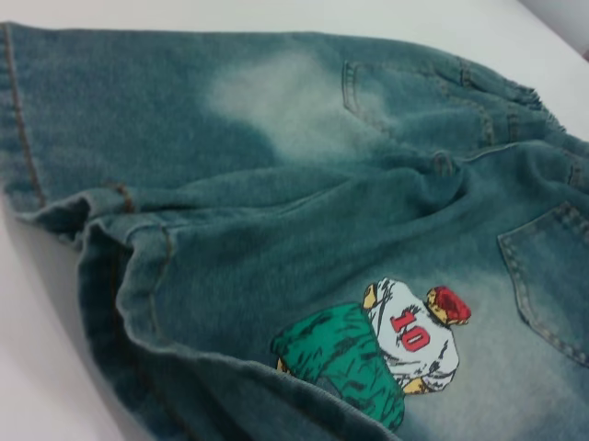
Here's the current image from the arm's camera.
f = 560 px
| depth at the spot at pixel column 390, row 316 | 272 mm |
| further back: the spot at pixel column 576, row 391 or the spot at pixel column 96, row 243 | The spot at pixel column 576, row 391 |
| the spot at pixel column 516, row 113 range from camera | 491 mm |
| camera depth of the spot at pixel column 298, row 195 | 279 mm |
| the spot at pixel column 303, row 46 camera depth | 419 mm |
